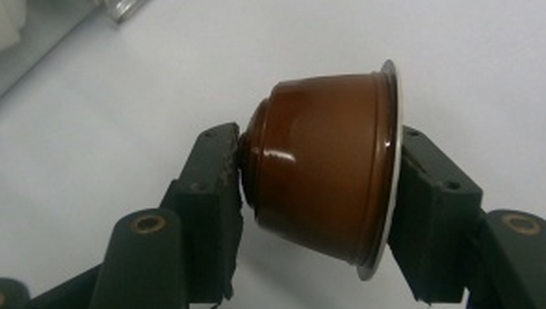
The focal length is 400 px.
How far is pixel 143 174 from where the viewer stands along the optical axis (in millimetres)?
145

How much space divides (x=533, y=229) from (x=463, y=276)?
0.049 ft

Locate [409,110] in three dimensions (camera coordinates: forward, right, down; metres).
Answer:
(0.157, 0.053, -0.017)

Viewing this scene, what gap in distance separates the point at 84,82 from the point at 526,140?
172mm

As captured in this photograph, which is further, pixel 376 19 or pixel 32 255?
pixel 376 19

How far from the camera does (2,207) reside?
0.455ft

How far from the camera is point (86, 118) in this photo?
0.487 feet

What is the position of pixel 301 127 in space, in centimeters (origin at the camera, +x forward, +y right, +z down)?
(8.7, 0.6, -0.6)

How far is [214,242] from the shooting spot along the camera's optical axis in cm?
7.5

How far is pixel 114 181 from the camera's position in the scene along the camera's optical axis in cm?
14.3

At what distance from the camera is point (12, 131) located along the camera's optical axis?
0.477 ft

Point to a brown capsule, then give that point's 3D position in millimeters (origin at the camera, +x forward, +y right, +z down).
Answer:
[325, 175], at (84, 11, 4)

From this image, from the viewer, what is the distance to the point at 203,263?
7.6 centimetres

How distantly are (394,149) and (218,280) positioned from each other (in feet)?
0.140

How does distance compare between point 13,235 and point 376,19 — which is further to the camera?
point 376,19

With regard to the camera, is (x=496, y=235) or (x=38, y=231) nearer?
(x=496, y=235)

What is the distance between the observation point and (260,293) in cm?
13.7

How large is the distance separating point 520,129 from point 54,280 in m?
0.179
